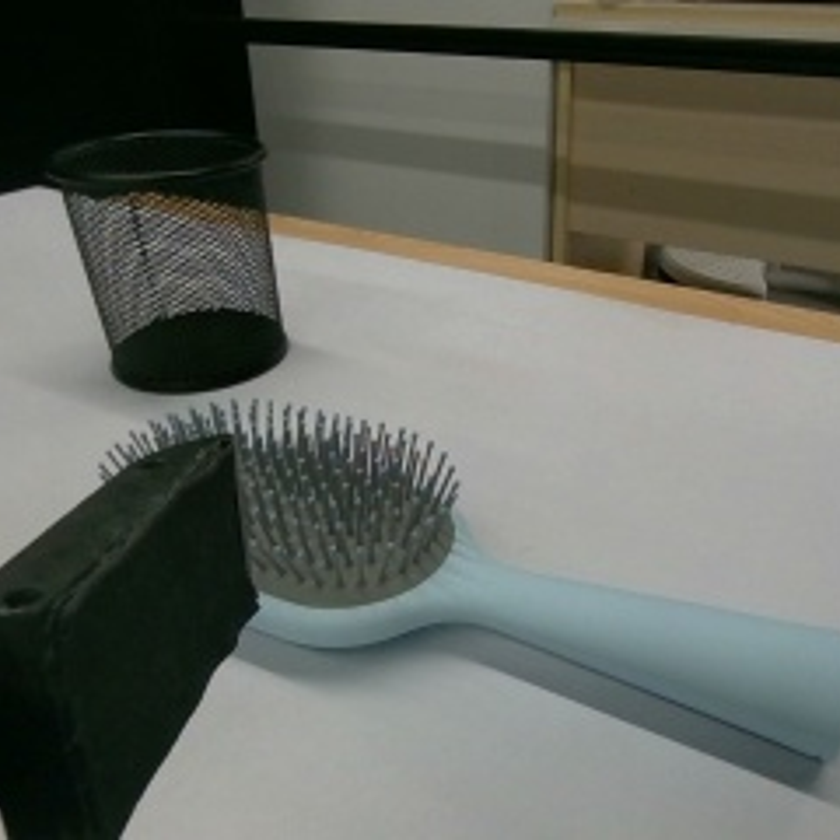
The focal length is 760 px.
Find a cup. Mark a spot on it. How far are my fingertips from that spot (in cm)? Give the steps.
Where the fingertips would meet: pixel (569, 463), depth: about 11.2 cm
Cup: pixel (162, 187), depth: about 29.7 cm
Ahead = object depth - fingertip depth = 29.7 - 11.2 = 18.5 cm
Right of the fingertips: about -14.5 cm
Down from the fingertips: about -9.7 cm
Total distance = sqrt(ahead^2 + right^2 + down^2) = sqrt(18.5^2 + (-14.5)^2 + (-9.7)^2) = 25.4 cm
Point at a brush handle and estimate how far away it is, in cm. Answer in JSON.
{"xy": [754, 670], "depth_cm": 17.7}
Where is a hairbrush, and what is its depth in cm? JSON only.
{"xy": [372, 568], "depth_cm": 20.9}
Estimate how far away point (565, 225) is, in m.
1.58
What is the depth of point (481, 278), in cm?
47.4
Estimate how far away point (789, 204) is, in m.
1.36
